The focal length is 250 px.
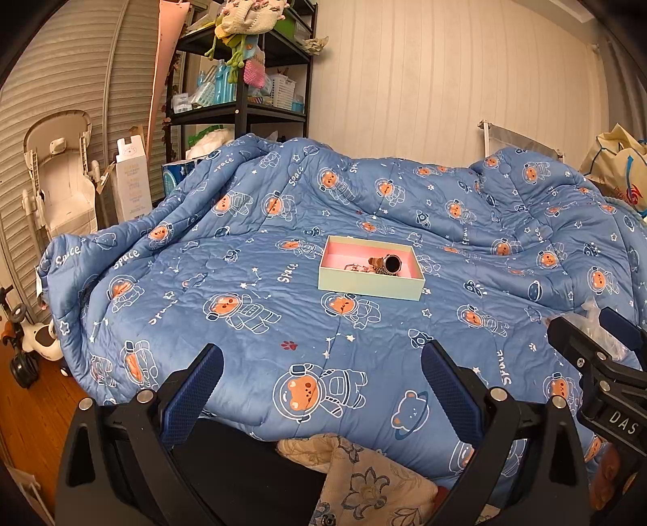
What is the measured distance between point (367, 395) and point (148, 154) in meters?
1.071

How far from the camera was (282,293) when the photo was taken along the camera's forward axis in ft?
1.458

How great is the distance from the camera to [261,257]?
544 millimetres

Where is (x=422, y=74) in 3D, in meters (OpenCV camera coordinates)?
(0.629, -1.246, 1.095)

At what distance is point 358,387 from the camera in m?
0.279

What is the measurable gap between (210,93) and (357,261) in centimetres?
106.8

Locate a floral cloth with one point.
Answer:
(364, 486)

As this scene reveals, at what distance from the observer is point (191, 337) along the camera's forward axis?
317mm

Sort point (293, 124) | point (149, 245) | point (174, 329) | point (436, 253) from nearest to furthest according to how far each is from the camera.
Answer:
point (174, 329) → point (149, 245) → point (436, 253) → point (293, 124)

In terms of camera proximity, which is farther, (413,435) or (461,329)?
(461,329)

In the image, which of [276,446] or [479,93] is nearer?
[276,446]

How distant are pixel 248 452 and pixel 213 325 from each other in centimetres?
19.7

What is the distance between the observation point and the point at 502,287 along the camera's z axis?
0.489 metres

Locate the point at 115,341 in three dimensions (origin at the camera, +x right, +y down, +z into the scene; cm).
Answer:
(-35.3, 11.7, 29.9)

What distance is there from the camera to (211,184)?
62.8 cm

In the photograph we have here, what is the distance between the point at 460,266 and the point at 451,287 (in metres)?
0.088

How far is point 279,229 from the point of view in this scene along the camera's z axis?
687mm

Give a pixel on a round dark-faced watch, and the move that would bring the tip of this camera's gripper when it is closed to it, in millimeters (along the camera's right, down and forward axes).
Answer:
(391, 264), offset (144, -52, 374)

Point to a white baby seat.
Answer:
[61, 174]

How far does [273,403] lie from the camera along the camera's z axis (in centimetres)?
25.4
